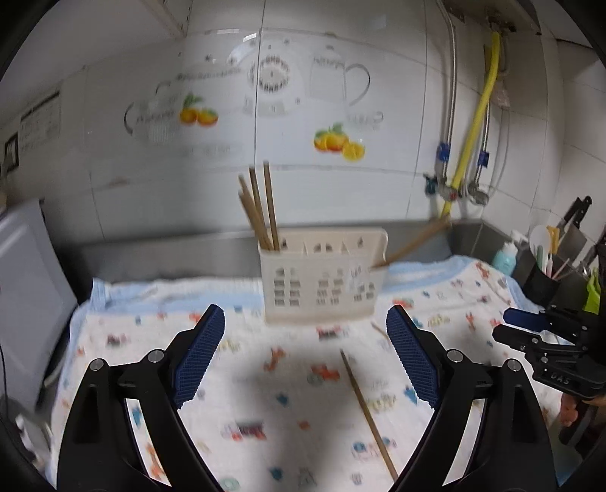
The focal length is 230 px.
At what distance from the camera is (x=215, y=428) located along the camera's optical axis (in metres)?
0.201

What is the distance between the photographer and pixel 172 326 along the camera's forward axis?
0.332 metres

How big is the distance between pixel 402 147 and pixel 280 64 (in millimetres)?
281

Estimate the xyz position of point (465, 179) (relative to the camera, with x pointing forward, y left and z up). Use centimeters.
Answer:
(45.9, -39.1, 16.0)

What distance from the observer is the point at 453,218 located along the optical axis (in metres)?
0.540

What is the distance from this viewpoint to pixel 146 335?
30.4 cm

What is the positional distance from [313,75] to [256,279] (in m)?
0.387

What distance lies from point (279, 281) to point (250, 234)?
0.121 meters

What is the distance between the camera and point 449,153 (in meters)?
0.400

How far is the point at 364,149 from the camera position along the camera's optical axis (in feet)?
1.312

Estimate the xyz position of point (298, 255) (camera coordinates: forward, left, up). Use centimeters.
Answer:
(29.8, 0.9, -1.4)

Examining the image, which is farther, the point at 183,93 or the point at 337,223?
the point at 337,223

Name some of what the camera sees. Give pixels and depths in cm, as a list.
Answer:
- cream utensil caddy [322, 282]: 32.6 cm
- loose chopstick [369, 414]: 23.2 cm
- printed cloth [264, 416]: 22.8 cm

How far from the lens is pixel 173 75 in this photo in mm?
252

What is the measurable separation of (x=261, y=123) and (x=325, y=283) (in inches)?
10.64

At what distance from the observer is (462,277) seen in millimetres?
496

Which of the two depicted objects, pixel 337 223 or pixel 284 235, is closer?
pixel 284 235
